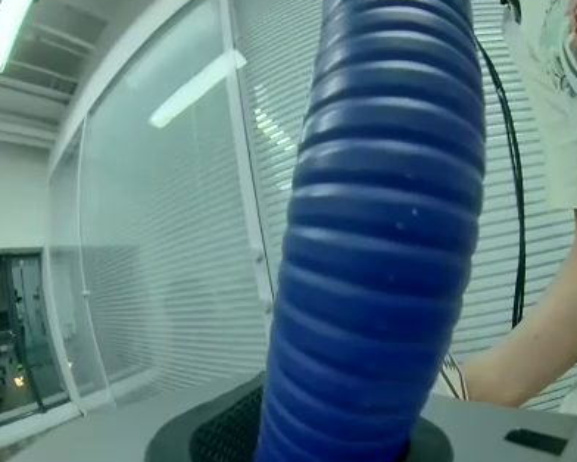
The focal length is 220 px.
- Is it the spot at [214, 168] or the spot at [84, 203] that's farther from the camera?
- The spot at [84, 203]
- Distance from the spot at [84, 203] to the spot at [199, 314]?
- 116.8cm
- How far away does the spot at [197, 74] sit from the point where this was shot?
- 67.3cm
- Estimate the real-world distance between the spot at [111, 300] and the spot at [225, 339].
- 76.2cm
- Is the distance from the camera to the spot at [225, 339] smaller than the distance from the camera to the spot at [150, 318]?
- Yes
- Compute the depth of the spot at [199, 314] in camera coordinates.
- 59.6cm
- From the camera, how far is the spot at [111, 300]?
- 87.3cm
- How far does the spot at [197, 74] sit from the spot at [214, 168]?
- 39.4cm
